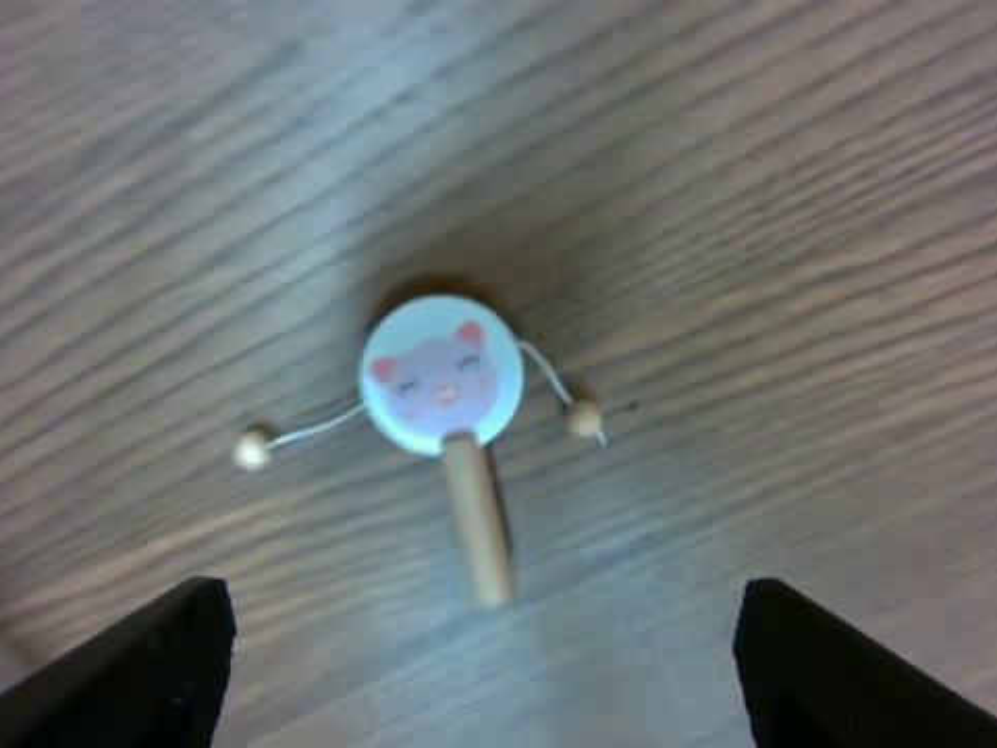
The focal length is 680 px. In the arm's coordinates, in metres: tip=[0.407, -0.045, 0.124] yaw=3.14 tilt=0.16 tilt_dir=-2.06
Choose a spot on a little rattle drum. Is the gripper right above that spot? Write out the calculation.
Little rattle drum: at (439, 385)
Spot straight below the gripper: (447, 375)
Offset right in the image ≈ -0.003 m
Offset up in the image ≈ -0.003 m
Image right, in the arm's axes = (cos(yaw), sin(yaw)) = (cos(3.14), sin(3.14)) = (-1.000, 0.002)
Image up, in the arm's axes = (-sin(yaw), cos(yaw)) = (-0.002, -1.000)
Move = offset right * image right + offset up * image up = -0.003 * (-1.000, 0.002) + (-0.003) * (-0.002, -1.000) = (0.003, 0.003) m
Goal = tip + move = (0.407, -0.045) + (0.003, 0.003) = (0.410, -0.042) m
Distance to move = sqrt(0.003^2 + 0.003^2) = 0.004 m
Lined up (within 0.02 m)? 0.004 < 0.02, so yes
